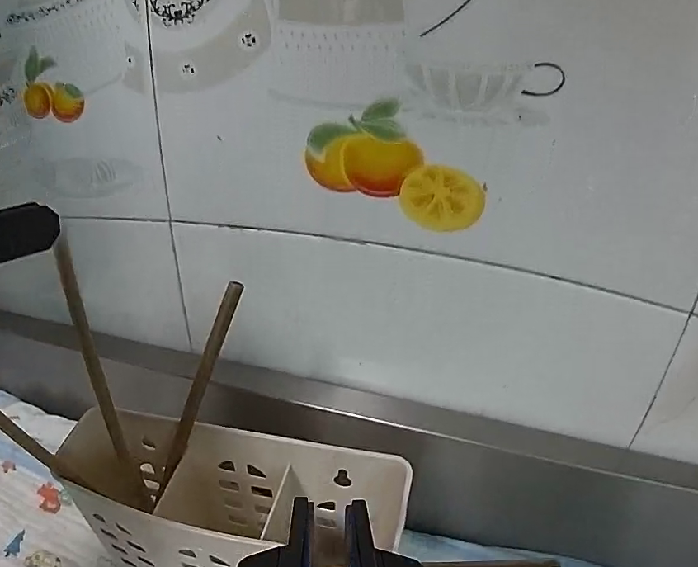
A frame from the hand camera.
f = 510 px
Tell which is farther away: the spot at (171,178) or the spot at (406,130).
The spot at (171,178)

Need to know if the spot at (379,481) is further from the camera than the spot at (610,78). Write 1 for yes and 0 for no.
1

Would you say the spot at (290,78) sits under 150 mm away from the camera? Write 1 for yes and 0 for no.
0

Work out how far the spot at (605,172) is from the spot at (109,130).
300 mm

